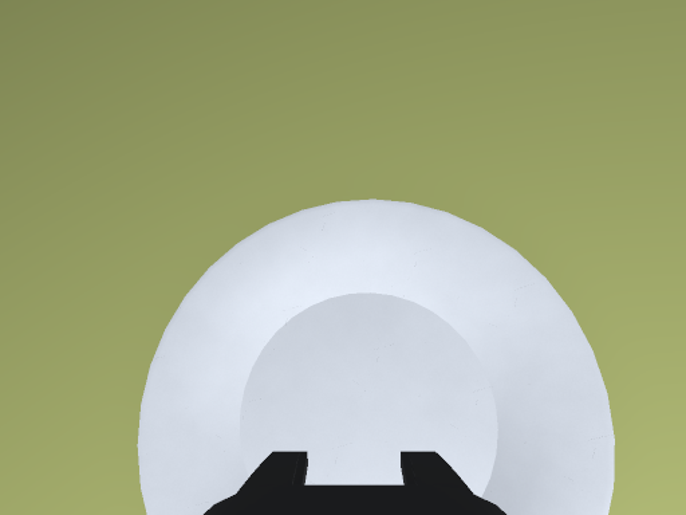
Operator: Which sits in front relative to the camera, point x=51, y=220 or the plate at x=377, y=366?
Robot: The plate at x=377, y=366
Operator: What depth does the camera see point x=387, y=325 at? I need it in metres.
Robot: 0.27 m
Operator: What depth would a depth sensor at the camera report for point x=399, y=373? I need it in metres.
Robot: 0.27 m
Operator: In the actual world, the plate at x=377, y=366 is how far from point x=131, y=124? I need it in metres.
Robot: 0.22 m
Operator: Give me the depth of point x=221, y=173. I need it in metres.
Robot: 0.32 m
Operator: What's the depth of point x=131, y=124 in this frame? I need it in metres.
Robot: 0.34 m
